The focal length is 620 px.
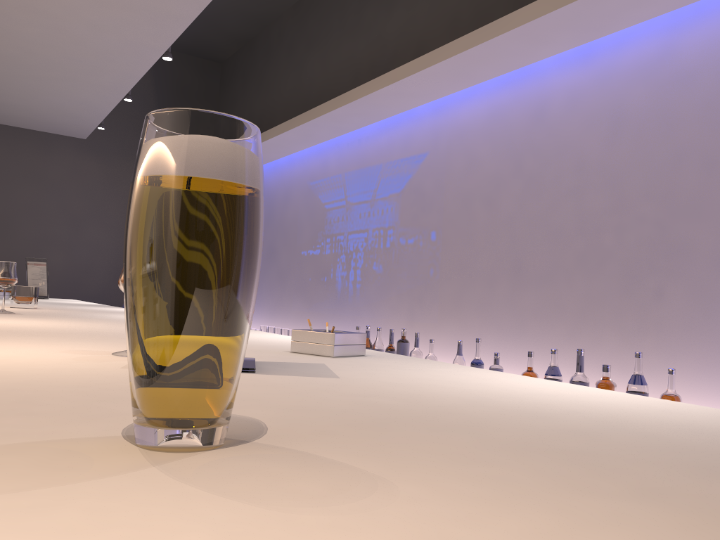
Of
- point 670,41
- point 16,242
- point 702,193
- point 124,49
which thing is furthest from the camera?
point 16,242

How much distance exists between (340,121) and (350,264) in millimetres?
1053

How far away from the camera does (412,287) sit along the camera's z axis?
3996mm

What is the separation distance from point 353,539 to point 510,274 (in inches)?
122

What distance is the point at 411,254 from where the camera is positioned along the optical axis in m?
4.03

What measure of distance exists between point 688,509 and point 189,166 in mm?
399

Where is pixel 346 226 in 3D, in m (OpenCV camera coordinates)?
(-0.10, -0.33, 4.74)

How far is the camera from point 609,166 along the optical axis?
2836mm

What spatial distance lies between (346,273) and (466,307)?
53.2 inches

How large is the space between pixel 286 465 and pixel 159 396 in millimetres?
103

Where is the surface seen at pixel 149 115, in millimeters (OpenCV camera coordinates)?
(-158, -116, 468)

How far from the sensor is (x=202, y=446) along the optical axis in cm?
46

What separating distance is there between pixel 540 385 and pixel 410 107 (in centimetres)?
309

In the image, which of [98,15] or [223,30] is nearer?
[98,15]

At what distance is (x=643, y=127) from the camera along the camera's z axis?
2.71m

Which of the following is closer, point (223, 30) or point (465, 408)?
point (465, 408)

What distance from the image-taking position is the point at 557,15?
2.58 metres

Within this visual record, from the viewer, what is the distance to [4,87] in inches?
175

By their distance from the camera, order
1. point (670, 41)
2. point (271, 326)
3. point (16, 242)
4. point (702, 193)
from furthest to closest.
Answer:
point (16, 242)
point (271, 326)
point (670, 41)
point (702, 193)

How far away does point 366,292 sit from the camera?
175 inches

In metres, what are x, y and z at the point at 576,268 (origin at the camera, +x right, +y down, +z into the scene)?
(1.02, 0.00, 2.94)

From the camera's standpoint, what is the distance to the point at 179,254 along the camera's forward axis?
44cm

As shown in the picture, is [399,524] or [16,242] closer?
[399,524]
